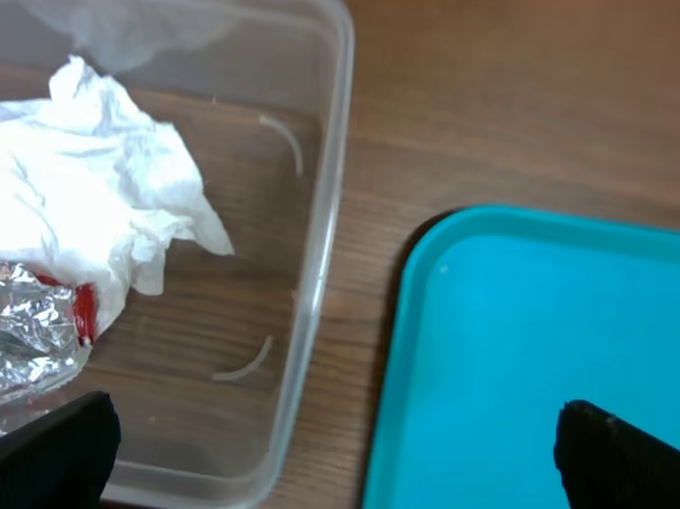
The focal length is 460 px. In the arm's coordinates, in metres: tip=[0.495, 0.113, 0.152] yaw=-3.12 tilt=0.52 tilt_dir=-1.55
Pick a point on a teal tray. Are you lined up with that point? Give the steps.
Teal tray: at (562, 309)
Where the gripper would land: (336, 335)
Gap right in the image ≈ 0.123 m
Gap up in the image ≈ 0.015 m
Image right, in the arm's axes = (cos(yaw), sin(yaw)) = (cos(-3.12), sin(-3.12)) = (-1.000, -0.022)
Image up, in the arm's axes = (-sin(yaw), cos(yaw)) = (0.022, -1.000)
Move = gap right * image right + gap up * image up = 0.123 * (-1.000, -0.022) + 0.015 * (0.022, -1.000) = (-0.123, -0.018) m
New position = tip + move = (0.495, 0.113) + (-0.123, -0.018) = (0.372, 0.095) m
Length of the move = sqrt((-0.123)^2 + (-0.018)^2) = 0.124 m
Lined up (within 0.02 m)? 0.124 >= 0.02, so no
